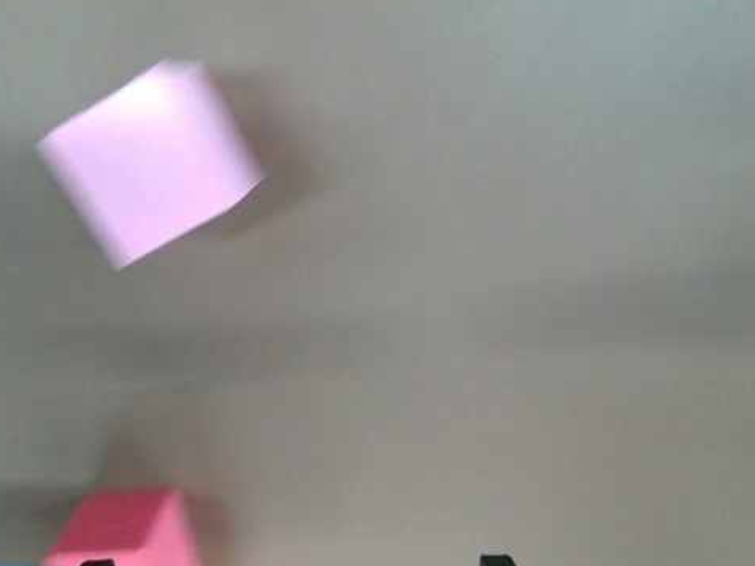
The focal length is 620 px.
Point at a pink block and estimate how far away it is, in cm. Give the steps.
Location: (154, 160)
Opposite edges: (111, 94), (195, 225)
Apparent size = sqrt((195 - 111)**2 + (225 - 94)**2) = 156 px
Physical size ~ 6.2 cm
Depth = focal length * physical size / apparent size = 620 * 6.2 / 156 = 24.6 cm
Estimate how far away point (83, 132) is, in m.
0.258
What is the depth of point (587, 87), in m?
0.290
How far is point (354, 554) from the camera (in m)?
0.413
